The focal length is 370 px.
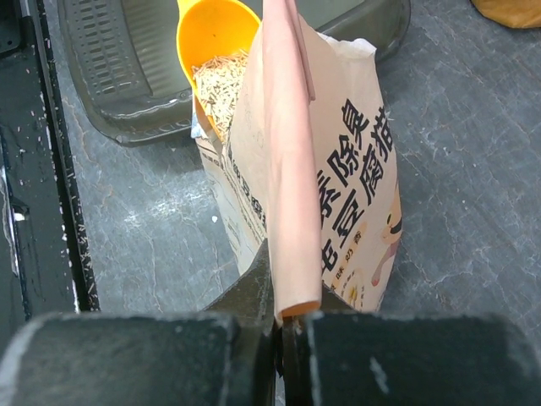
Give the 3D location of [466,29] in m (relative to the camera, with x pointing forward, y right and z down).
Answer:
(0.413, 0.228, -0.202)

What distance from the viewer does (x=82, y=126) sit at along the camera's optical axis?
458 millimetres

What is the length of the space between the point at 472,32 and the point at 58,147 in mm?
519

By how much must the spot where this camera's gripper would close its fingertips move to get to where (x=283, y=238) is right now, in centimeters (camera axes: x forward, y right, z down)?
(-6.4, -0.1, -1.0)

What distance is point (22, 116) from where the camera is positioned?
47.0 centimetres

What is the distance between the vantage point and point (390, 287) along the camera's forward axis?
36.9cm

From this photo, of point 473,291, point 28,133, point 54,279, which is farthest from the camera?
point 28,133

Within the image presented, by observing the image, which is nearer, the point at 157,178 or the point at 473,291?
the point at 473,291

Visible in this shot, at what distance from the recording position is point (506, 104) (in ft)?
1.276

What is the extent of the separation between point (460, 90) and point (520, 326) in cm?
25.5

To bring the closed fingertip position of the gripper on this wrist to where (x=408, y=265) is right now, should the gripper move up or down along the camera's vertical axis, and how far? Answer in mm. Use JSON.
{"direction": "down", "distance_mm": 46}

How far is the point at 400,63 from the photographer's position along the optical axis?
16.36 inches

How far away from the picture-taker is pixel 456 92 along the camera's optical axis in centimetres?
39.9

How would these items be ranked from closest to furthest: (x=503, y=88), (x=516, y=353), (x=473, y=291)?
(x=516, y=353), (x=473, y=291), (x=503, y=88)

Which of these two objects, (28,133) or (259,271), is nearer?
(259,271)

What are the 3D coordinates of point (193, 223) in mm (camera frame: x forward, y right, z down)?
(412, -85, 23)

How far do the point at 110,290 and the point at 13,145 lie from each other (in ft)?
0.741

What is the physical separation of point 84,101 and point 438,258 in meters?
0.397

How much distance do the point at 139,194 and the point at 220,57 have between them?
236mm

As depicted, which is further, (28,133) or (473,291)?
(28,133)

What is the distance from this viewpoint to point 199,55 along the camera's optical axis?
9.65 inches

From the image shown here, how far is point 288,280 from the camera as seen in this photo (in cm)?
8.0

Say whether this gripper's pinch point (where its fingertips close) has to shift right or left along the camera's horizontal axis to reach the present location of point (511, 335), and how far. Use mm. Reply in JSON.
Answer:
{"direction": "right", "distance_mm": 19}

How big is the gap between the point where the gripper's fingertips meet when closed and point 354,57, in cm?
9.2

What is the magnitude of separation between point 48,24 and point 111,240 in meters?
0.319

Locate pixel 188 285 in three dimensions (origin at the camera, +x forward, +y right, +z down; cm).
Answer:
(39.9, -8.9, 9.0)

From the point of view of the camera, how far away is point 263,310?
0.260 feet
